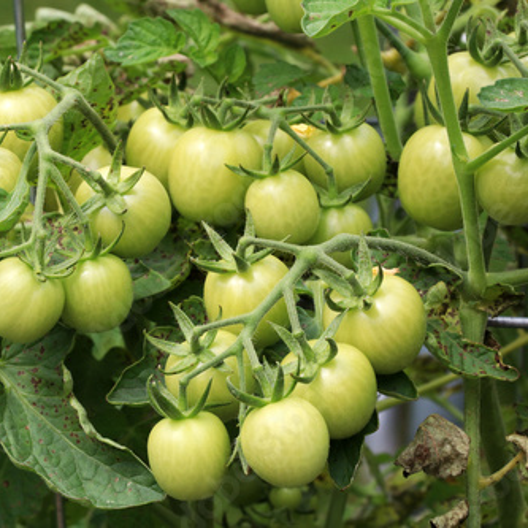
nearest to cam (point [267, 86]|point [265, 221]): Point [265, 221]
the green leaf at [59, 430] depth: 20.6 inches
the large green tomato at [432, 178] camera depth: 20.4 inches
